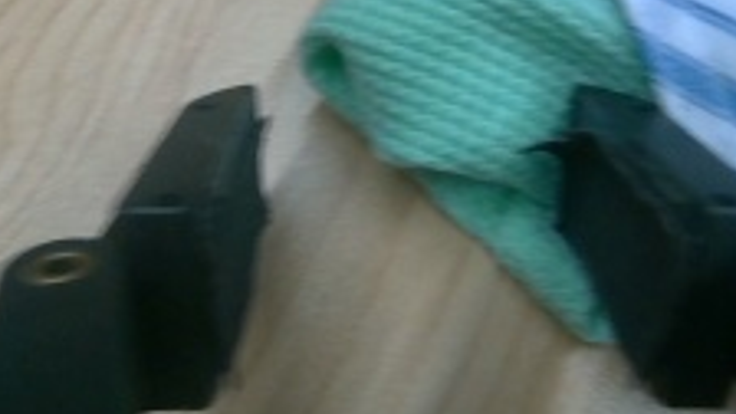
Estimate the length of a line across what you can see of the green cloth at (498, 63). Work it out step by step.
Physical size ≈ 4.7 cm
Edges: (325, 101), (633, 35)
Apparent size = √((633 − 325)² + (101 − 35)²) = 315 px
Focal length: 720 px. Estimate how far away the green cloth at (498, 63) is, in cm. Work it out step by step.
Depth = focal length × physical size ÷ apparent size = 720 × 4.7 ÷ 315 = 10.7 cm
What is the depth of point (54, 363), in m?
0.06
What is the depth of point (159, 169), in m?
0.08
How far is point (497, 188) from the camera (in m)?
0.11
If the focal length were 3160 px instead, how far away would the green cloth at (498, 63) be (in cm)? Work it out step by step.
Depth = focal length × physical size ÷ apparent size = 3160 × 4.7 ÷ 315 = 47.1 cm
